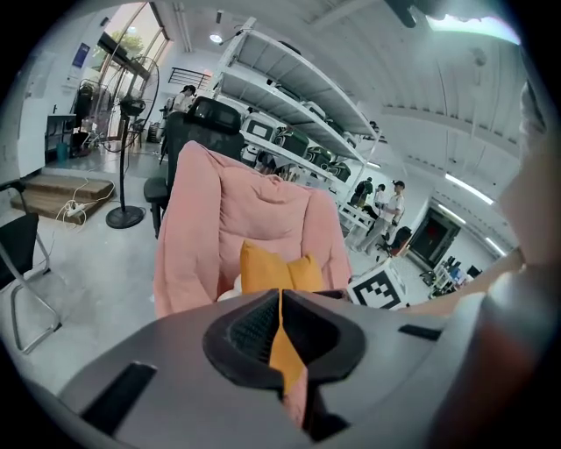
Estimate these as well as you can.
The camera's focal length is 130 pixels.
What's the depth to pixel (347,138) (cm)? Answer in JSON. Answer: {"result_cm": 147.2}
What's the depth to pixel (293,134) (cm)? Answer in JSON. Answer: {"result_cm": 118.4}
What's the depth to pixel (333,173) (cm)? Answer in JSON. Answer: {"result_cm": 165.2}
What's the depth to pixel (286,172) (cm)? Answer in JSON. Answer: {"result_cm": 277.2}
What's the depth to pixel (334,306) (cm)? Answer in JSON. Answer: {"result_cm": 7.0}
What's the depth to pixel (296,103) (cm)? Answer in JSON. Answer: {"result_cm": 89.4}
